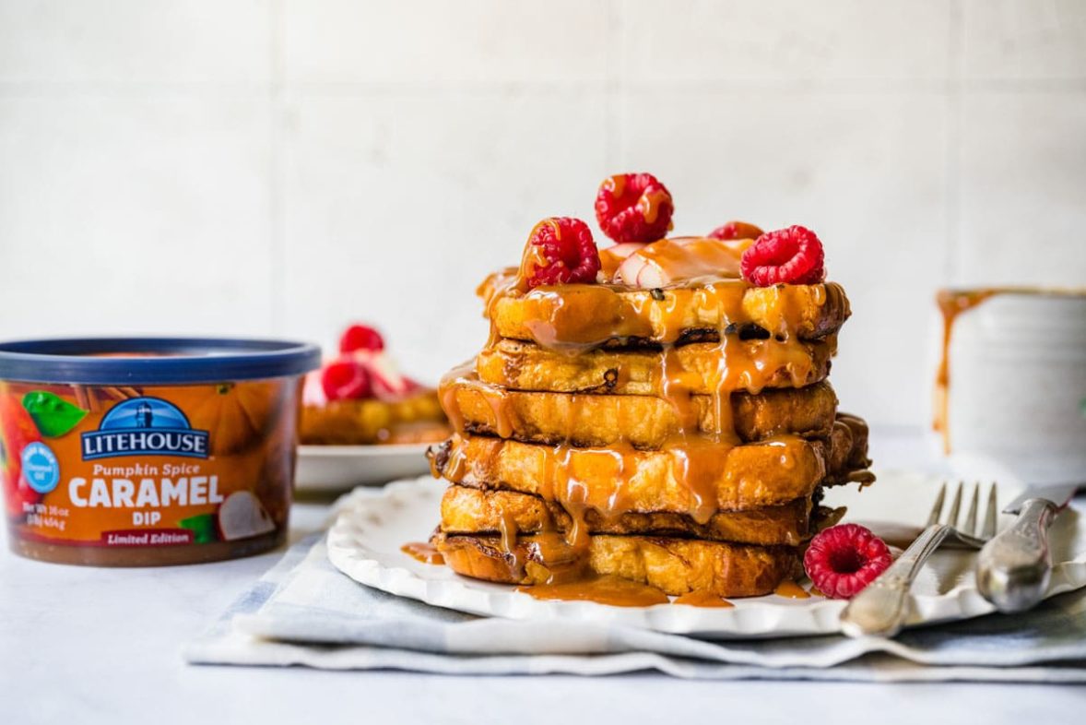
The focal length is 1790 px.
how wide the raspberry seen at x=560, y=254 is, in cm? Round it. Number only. 2
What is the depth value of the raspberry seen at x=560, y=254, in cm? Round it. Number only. 54
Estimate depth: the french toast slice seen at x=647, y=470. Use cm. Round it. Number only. 53
